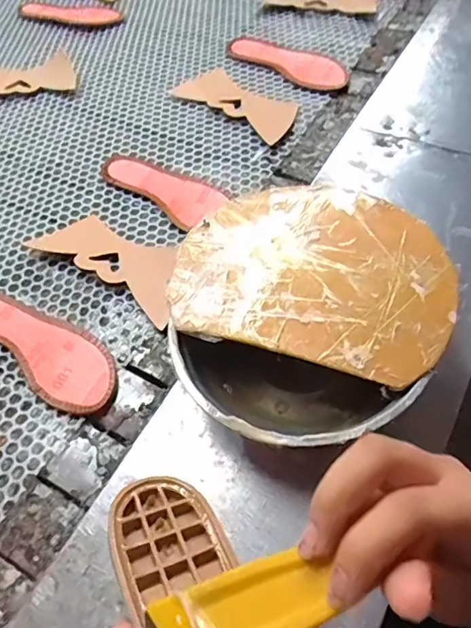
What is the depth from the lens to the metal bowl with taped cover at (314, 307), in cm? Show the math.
Edges: (168, 296), (458, 296)
True size parallel to the image plane ≈ 26.4 cm
Size in pixels = 458 - 168 = 290 px
Focal length ≈ 500 px
Distance = focal length × true size / size in pixels = 500 × 26.4 / 290 = 45.5 cm
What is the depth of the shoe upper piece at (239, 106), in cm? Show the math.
Edges: (189, 79), (288, 130)
True size parallel to the image plane ≈ 16.5 cm
Size in pixels = √((288 - 189)² + (130 - 79)²) = 111 px
Distance = focal length × true size / size in pixels = 500 × 16.5 / 111 = 74.3 cm
